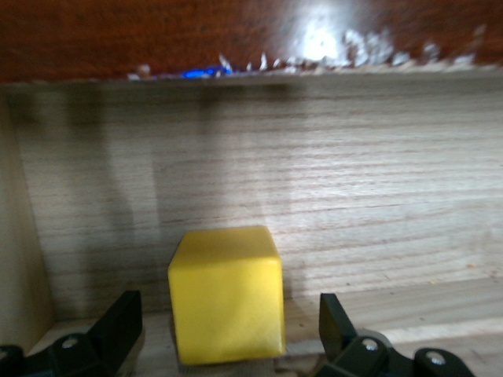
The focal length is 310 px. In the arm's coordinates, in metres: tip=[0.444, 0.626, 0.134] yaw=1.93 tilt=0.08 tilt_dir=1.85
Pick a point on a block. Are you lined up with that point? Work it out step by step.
Block: pixel (227, 295)
Going straight down, the gripper lands at: (233, 300)
Error right in the image ≈ -0.003 m
Error up in the image ≈ 0.017 m
Image right, in the arm's axes = (cos(yaw), sin(yaw)) = (cos(1.93), sin(1.93)) = (-0.352, 0.936)
Image up, in the arm's axes = (-sin(yaw), cos(yaw)) = (-0.936, -0.352)
Move = error right * image right + error up * image up = -0.003 * (-0.352, 0.936) + 0.017 * (-0.936, -0.352) = (-0.015, -0.009) m
Goal = tip + move = (0.444, 0.626) + (-0.015, -0.009) = (0.429, 0.617) m
Length of the move = sqrt((-0.015)^2 + (-0.009)^2) = 0.017 m
Lined up (within 0.02 m)? 0.017 < 0.02, so yes
